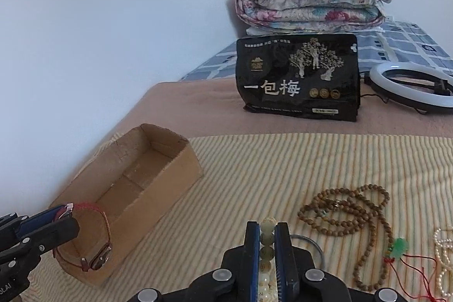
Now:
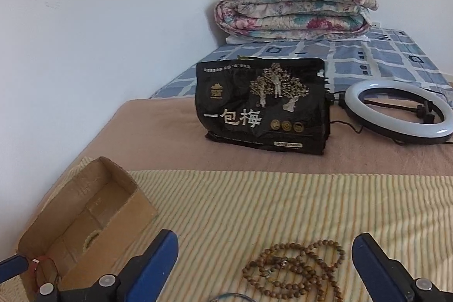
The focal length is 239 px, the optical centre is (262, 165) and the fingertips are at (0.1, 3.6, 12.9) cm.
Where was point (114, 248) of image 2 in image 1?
[161, 204]
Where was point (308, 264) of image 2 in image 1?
[358, 205]
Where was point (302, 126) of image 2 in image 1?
[338, 93]
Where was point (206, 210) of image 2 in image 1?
[254, 166]
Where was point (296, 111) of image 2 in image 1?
[333, 80]
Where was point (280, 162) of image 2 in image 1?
[318, 127]
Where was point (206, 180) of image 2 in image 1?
[251, 142]
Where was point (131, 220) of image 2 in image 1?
[180, 175]
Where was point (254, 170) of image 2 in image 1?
[296, 132]
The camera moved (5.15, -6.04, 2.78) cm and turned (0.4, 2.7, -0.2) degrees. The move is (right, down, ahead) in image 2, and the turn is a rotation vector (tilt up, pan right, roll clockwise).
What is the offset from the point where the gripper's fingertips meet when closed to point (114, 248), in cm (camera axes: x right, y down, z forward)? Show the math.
In image 1: (161, 204)
Lens distortion: too large to triangulate
Depth ≈ 27.2 cm
Right of the camera ≈ -20.5 cm
Down from the camera ≈ 11.5 cm
From the fingertips = (right, down, depth) − fingertips = (-20.5, 11.5, 27.2) − (0.1, 3.6, 12.9) = (-20.6, 7.9, 14.3) cm
Between the fingers? no
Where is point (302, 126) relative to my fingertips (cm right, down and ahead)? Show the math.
In image 1: (338, 93)
Lens distortion: too large to triangulate
Depth ≈ 36.1 cm
Right of the camera = (x − centre x) × depth / focal length = (302 − 262) × 36.1 / 239 = 6.0 cm
Down from the camera = (y − centre y) × depth / focal length = (126 − 165) × 36.1 / 239 = -5.9 cm
From the fingertips = (right, down, depth) − fingertips = (6.0, -5.9, 36.1) − (0.1, 3.6, 12.9) = (5.9, -9.5, 23.2) cm
Between the fingers? no
